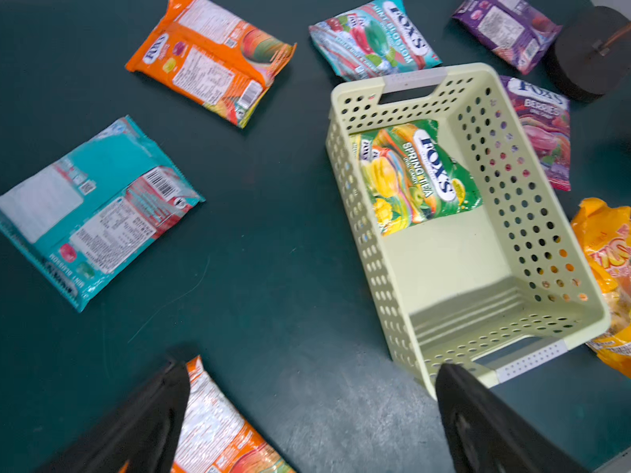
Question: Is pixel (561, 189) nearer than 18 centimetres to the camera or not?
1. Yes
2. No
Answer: 2

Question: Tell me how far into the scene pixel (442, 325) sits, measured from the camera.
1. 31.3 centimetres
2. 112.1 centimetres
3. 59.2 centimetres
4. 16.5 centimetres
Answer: 1

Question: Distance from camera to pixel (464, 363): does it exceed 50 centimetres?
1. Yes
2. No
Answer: 2

